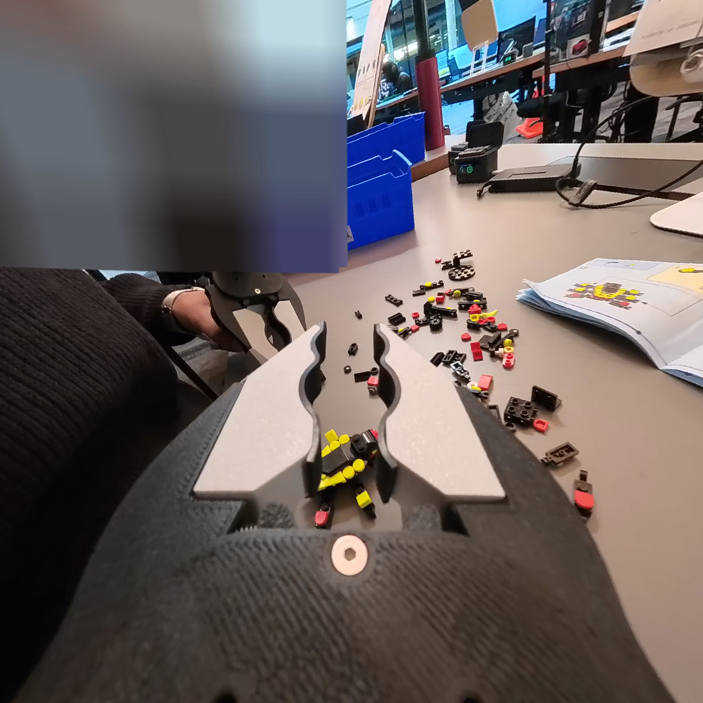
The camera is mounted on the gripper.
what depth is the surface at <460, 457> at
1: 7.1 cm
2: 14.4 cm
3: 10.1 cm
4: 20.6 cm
1
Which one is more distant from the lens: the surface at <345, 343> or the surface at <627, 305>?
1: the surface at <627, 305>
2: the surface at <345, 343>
2
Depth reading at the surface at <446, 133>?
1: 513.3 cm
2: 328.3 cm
2
